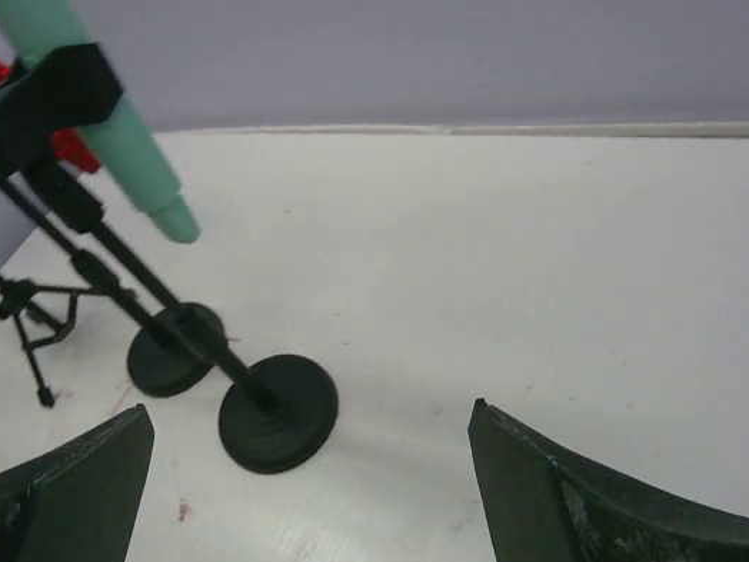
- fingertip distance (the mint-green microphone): 229 millimetres
